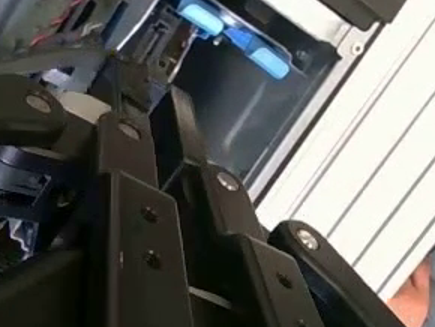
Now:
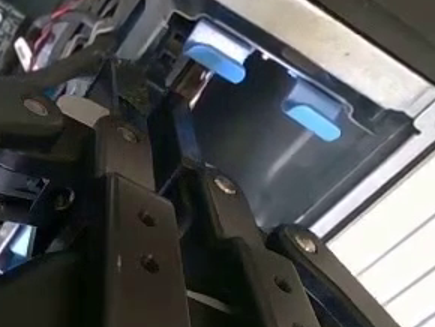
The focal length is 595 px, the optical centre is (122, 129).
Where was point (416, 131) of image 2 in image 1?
[339, 57]
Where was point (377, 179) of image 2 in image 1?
[317, 103]
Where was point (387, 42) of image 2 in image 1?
out of view
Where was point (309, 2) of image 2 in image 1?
out of view
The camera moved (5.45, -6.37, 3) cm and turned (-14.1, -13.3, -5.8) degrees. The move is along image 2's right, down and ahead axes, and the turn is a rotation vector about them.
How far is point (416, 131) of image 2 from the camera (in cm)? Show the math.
Same point in image 1: (339, 57)
Lens distortion: small
Corrected for the turn = (339, 57) rotated by (14.1, 13.3, 5.8) degrees = (551, -85)
Parallax in y = -85 - 131 = -216 px
Pixels from centre = -85 - 129 = -214 px
Depth = (focal length * move down - pixels from centre * move ahead) / parallax = (595 * (-6.37) - (-214) * 3) / (-216) = (-3790.15 - (-642)) / (-216) = -3148.15 / (-216) = 14.6 cm
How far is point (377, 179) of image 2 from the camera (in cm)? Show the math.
Same point in image 1: (317, 103)
Lens distortion: small
Corrected for the turn = (317, 103) rotated by (14.1, 13.3, 5.8) degrees = (509, -30)
Parallax in y = -30 - 179 = -209 px
Pixels from centre = -30 - 129 = -159 px
Depth = (focal length * move down - pixels from centre * move ahead) / parallax = (595 * (-6.37) - (-159) * 3) / (-209) = (-3790.15 - (-477)) / (-209) = -3313.15 / (-209) = 15.9 cm
